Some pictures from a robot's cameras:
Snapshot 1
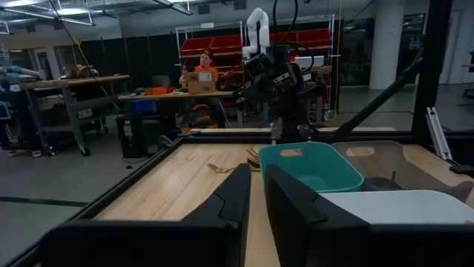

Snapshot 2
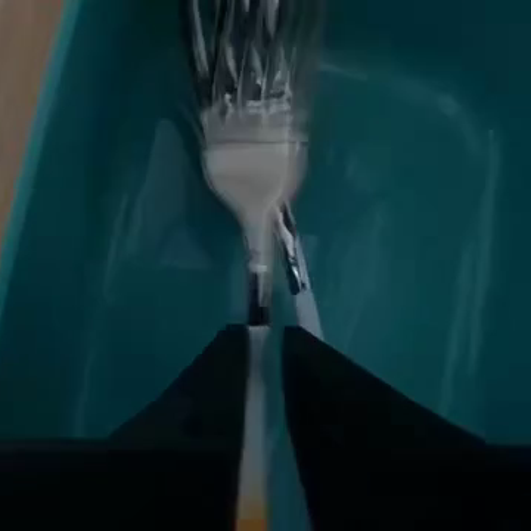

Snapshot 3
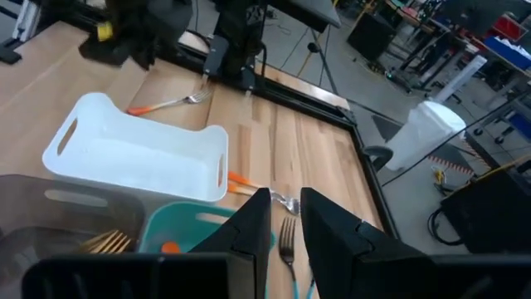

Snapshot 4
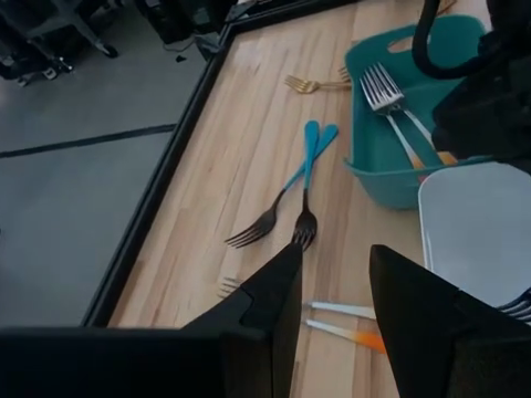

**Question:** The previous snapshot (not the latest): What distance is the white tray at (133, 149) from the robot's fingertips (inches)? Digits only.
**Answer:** 14.5

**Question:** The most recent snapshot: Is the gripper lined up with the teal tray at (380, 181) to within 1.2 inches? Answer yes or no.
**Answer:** No.

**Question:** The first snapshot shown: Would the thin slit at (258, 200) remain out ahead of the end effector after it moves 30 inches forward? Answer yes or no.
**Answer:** No.

